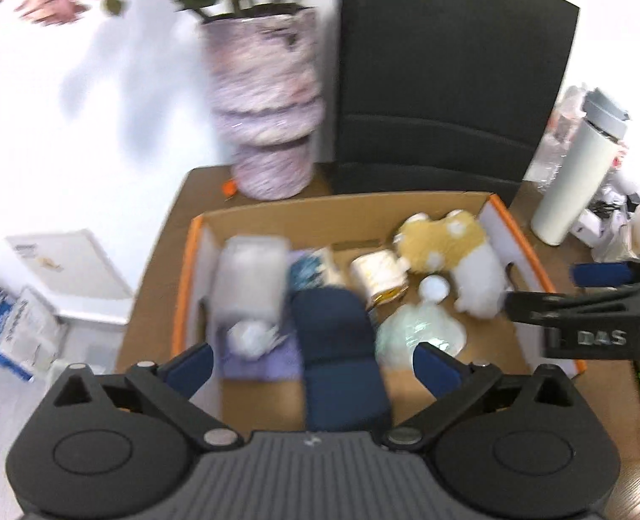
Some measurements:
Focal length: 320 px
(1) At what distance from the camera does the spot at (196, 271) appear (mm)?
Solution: 263
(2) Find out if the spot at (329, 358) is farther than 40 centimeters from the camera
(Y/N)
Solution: N
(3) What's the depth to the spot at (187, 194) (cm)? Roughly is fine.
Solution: 42
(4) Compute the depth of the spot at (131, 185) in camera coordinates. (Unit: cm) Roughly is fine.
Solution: 51
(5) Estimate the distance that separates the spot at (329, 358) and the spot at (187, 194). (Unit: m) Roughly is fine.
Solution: 0.32
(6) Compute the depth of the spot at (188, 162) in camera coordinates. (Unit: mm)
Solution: 483
